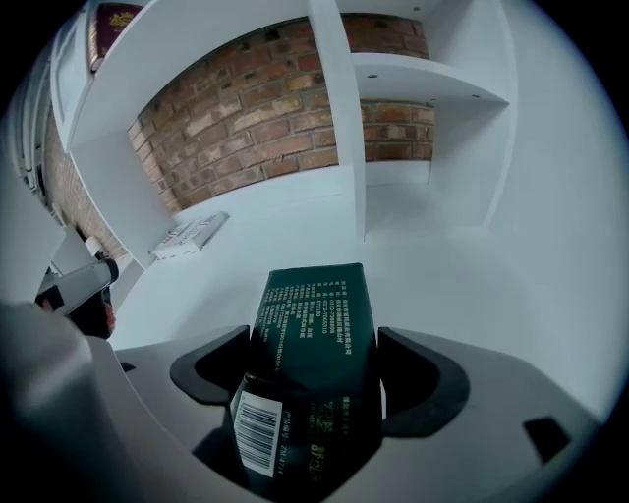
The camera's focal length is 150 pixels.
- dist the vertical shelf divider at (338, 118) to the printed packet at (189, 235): 19.6 inches.
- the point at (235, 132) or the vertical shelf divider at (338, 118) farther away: The point at (235, 132).
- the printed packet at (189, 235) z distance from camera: 14.5 inches.
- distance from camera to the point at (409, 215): 10.3 inches.
